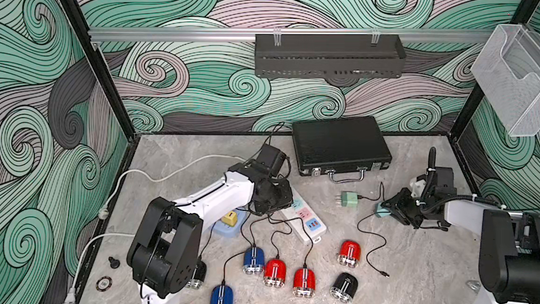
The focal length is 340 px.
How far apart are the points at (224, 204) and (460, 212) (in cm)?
45.9
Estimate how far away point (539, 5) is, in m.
0.885
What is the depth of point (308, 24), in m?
0.962
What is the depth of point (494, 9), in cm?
93.6
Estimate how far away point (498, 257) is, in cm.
50.6
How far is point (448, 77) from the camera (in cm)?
111.2
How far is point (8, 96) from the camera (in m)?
0.719
